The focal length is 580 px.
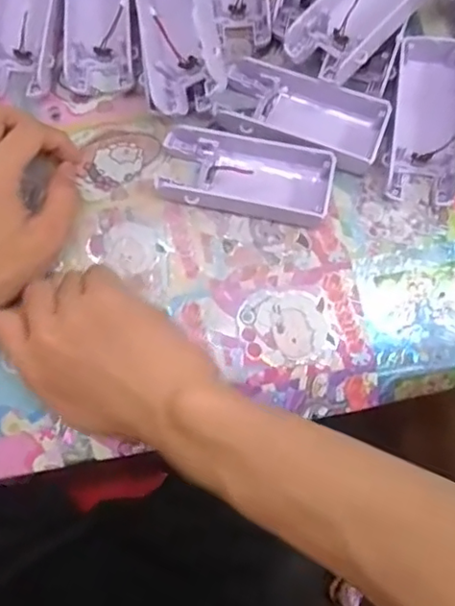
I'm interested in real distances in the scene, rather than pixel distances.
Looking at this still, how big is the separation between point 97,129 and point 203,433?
22.5cm

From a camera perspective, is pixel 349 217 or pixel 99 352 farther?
pixel 349 217

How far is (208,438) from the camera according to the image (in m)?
0.282

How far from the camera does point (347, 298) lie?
1.210 ft

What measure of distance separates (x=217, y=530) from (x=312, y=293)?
0.713ft

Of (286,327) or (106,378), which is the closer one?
(106,378)

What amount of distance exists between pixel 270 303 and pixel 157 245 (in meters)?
0.081

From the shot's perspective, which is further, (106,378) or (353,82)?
(353,82)

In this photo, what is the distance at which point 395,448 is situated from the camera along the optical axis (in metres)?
0.728

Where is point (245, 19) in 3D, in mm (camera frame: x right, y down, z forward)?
(13, -201, 401)

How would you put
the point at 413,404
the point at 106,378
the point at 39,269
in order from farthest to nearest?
the point at 413,404 > the point at 39,269 > the point at 106,378

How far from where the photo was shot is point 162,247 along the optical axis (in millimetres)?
375

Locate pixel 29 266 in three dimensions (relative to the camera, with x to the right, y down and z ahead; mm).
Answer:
(-117, -22, 342)

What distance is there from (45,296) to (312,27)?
0.775 feet

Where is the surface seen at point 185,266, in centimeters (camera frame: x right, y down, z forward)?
(-2.7, -2.4, 37.2)

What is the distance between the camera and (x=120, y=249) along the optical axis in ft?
1.228

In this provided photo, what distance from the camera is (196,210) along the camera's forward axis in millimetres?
377

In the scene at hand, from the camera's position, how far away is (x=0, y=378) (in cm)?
36.1

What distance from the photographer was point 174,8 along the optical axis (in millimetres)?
399

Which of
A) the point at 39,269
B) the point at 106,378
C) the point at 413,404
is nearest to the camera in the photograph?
the point at 106,378

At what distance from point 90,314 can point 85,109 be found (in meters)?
0.165

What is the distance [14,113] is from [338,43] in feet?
0.687

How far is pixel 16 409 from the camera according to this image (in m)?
0.361
